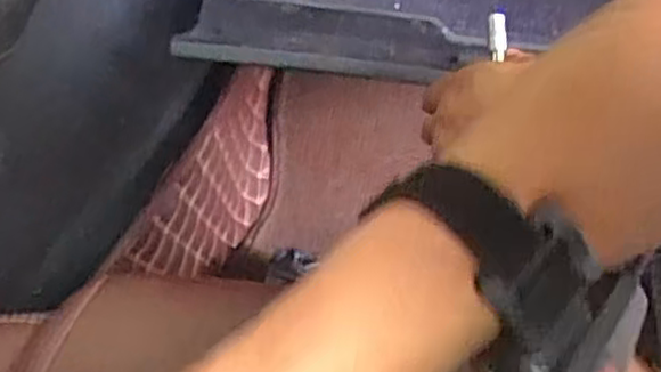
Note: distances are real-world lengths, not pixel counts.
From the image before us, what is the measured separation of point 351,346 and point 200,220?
2.005ft

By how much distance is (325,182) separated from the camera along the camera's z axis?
1051 mm

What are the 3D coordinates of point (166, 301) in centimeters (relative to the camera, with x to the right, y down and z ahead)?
(-8.4, 6.1, 43.8)

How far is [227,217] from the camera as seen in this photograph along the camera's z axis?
0.900m

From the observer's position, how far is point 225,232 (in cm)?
90.0

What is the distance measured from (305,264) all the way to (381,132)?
0.720 feet

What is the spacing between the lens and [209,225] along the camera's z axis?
0.840m

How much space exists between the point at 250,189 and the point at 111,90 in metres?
0.337

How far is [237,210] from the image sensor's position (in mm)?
951

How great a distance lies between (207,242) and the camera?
0.850 m

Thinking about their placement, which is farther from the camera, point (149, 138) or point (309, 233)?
point (309, 233)

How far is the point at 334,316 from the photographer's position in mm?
214

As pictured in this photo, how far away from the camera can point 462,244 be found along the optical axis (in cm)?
22.6

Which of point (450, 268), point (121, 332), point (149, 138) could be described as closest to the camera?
point (450, 268)

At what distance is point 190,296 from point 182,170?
31.3 centimetres

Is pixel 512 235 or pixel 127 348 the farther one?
pixel 127 348

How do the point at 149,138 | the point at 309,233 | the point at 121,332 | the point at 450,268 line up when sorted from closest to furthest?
the point at 450,268 → the point at 121,332 → the point at 149,138 → the point at 309,233

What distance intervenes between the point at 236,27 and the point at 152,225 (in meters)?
0.204

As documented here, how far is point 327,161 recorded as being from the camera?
40.47 inches

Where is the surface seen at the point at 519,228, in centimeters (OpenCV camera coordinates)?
(5.4, 1.2, 23.0)

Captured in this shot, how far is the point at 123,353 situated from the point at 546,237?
284mm

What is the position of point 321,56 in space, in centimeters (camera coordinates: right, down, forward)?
(-0.5, -8.5, 54.7)

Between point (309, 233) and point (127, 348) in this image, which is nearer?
point (127, 348)
